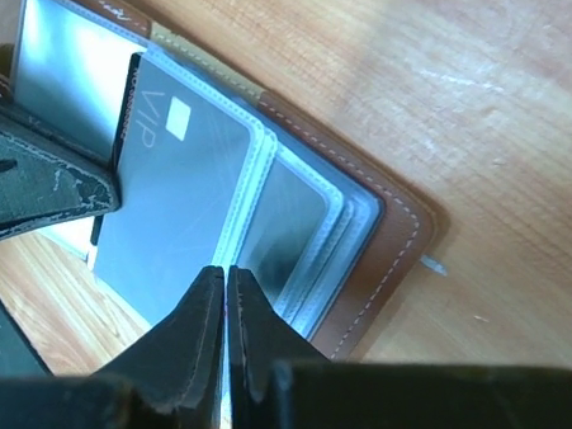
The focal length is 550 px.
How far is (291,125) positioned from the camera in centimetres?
14.2

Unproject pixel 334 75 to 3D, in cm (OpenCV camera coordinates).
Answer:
(1.1, -3.4, 13.4)

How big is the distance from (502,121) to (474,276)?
0.035 meters

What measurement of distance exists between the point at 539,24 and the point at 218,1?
0.268 ft

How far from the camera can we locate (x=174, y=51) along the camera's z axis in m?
0.157

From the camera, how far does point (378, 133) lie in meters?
0.132

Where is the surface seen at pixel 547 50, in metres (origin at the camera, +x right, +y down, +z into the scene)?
(0.048, -0.031, 0.106)

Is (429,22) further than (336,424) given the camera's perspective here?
Yes

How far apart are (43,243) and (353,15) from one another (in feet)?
0.628

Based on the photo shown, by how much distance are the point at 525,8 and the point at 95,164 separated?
0.427ft

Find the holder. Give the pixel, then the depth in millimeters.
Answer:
(384,231), 132 millimeters

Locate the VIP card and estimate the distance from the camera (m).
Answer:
(182, 184), 0.163 m

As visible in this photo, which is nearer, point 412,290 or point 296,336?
point 296,336

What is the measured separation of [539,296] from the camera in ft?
0.395

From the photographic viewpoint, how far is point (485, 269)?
0.412ft

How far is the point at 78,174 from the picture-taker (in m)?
0.170

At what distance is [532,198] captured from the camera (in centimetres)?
11.6

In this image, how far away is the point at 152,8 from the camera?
0.165m
